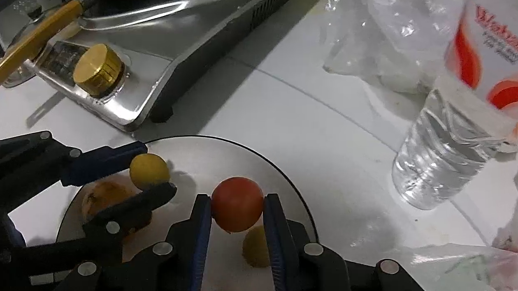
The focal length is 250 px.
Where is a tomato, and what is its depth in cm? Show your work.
Pixel: (236, 196)
Endpoints: (237, 176), (237, 232)
Apparent size = 232 - 176 = 56 px
Real size: about 2.7 cm
Depth = focal length * real size / apparent size = 250 * 2.7 / 56 = 12.1 cm
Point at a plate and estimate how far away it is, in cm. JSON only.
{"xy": [199, 163], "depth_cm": 18.4}
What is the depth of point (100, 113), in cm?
17.5
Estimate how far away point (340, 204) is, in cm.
17.2
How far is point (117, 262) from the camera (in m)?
0.103
